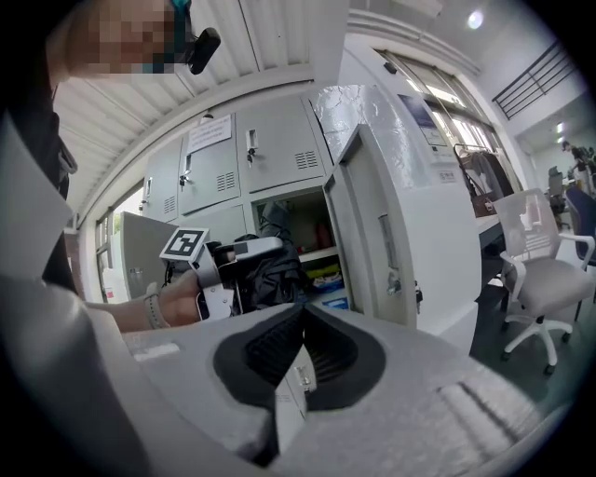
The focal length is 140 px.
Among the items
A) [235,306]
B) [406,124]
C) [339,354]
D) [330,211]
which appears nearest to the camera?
[339,354]

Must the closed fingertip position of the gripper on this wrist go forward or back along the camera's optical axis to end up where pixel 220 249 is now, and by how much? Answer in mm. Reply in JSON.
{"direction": "forward", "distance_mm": 86}

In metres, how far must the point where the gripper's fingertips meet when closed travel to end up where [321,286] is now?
0.562

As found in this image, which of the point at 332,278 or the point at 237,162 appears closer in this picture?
the point at 237,162

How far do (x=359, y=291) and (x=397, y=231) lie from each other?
242mm

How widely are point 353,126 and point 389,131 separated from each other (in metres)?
0.182

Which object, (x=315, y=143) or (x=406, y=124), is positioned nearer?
(x=315, y=143)

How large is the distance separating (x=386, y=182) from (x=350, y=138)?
0.117 m

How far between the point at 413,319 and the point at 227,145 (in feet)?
2.395

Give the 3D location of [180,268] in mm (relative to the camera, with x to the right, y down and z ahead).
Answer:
(-172, 48, 162)

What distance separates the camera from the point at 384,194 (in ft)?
0.607

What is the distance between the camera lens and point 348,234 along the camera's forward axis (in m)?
0.366

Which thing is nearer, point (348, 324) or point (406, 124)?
point (348, 324)

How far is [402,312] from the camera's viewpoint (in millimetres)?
185

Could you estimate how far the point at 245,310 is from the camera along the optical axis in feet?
0.628

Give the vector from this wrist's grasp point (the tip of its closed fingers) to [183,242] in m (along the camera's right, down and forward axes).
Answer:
(-0.167, -0.041, 0.069)

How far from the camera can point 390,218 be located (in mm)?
183

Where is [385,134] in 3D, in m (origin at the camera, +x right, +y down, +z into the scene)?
(0.385, -0.457, 0.502)

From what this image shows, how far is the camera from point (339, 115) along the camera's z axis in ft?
1.688

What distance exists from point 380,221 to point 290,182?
318mm

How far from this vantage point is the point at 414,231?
39.5 cm

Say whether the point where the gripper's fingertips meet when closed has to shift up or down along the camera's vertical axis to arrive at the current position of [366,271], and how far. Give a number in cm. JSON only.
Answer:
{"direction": "down", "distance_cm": 2.6}

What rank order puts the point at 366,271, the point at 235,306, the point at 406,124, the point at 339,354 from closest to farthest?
the point at 339,354
the point at 235,306
the point at 366,271
the point at 406,124

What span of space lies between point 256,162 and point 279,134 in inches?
5.58

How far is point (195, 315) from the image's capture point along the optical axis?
6.11 inches

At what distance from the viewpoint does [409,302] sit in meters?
0.166

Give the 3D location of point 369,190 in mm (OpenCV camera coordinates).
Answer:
(126, -82, 237)
